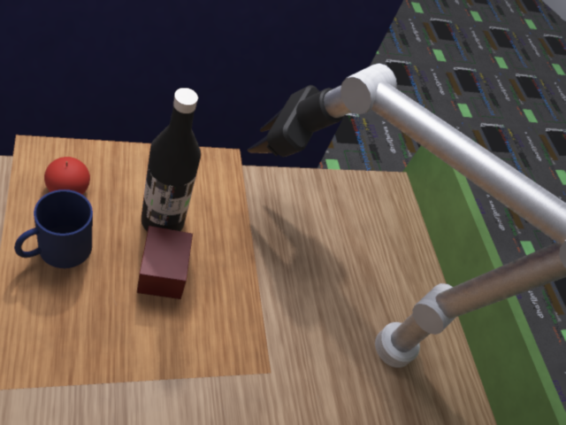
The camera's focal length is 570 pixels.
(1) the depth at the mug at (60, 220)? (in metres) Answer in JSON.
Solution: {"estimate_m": 0.918}
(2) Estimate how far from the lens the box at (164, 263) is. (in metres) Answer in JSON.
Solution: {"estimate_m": 0.875}
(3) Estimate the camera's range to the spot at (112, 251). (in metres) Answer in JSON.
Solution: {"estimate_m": 0.935}
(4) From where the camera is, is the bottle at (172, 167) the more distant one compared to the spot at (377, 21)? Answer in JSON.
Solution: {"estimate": false}
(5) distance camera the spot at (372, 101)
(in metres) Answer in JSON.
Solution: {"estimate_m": 0.756}
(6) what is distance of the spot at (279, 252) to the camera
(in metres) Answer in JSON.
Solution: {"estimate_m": 1.024}
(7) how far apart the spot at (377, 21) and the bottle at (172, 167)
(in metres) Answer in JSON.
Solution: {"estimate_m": 0.743}
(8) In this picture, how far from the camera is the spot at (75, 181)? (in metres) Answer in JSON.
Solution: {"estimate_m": 0.925}
